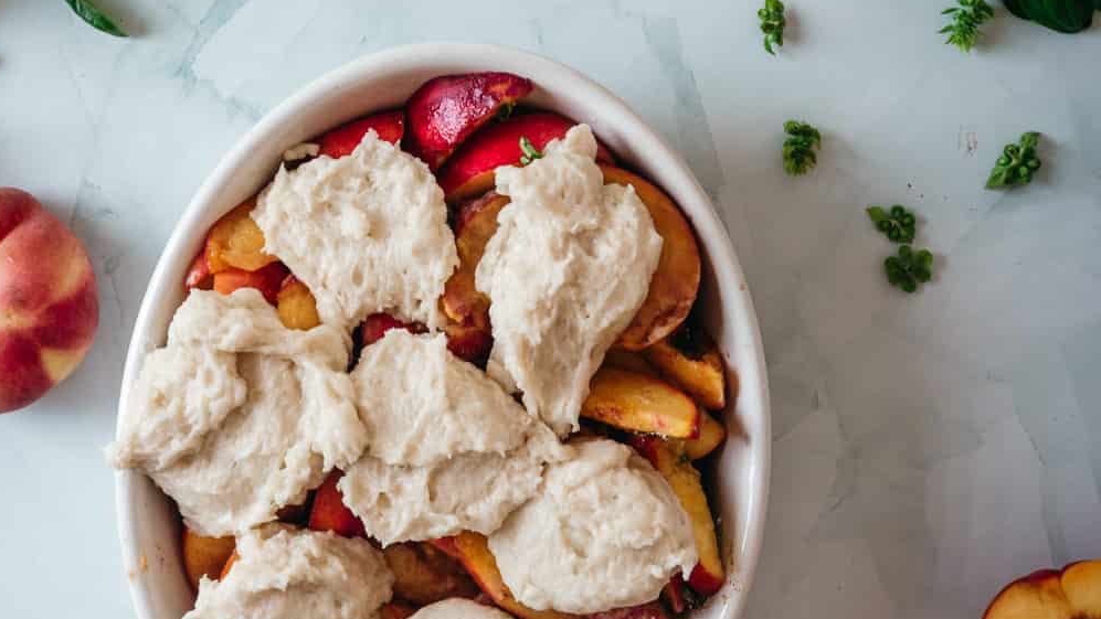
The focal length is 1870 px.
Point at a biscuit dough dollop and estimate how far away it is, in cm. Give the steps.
Position in the image: (563, 276)
Endpoints: (547, 423), (583, 125)
Size in pixels = sqrt((583 - 547)^2 + (423 - 125)^2) = 300 px
True size: about 7.9 cm
Distance = focal length * true size / size in pixels = 1870 * 7.9 / 300 = 49.2 cm
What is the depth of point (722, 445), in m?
0.515
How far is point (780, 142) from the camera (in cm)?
58.0
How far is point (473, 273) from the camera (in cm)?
51.2
